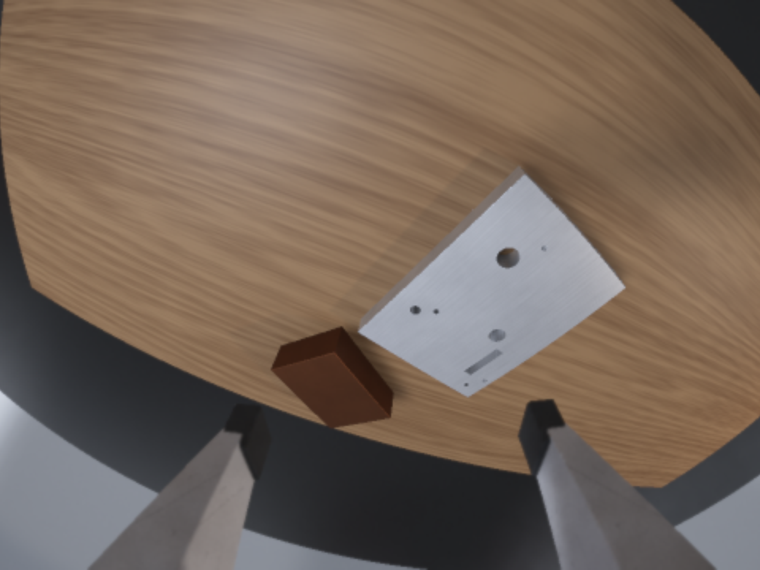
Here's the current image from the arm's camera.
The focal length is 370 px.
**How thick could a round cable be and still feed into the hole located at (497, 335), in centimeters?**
1.7

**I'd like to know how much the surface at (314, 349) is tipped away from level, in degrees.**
89

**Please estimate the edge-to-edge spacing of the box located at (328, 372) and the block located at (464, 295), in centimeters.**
2.4

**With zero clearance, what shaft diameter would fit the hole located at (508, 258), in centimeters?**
2.0

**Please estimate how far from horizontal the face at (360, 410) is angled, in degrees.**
0

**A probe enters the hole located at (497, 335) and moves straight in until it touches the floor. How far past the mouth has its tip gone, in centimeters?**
1.5

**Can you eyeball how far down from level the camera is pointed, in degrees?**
53

